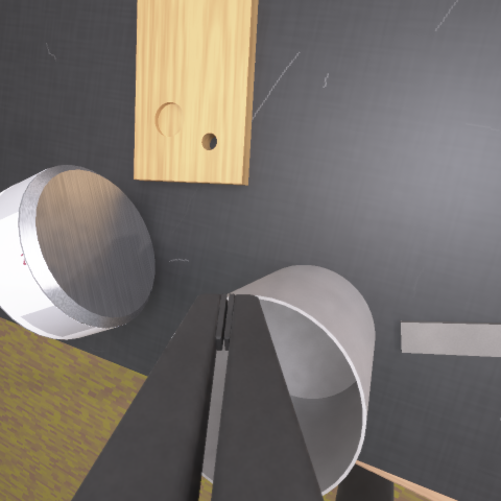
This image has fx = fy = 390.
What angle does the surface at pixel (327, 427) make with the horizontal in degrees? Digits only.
90
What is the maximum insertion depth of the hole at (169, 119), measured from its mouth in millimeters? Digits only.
3
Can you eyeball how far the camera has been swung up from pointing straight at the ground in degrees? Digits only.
21
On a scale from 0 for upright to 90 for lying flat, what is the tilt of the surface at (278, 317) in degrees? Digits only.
90
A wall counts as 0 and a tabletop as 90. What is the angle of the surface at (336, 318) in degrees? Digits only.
0
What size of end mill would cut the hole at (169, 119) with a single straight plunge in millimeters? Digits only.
19
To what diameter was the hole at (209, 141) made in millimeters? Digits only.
9
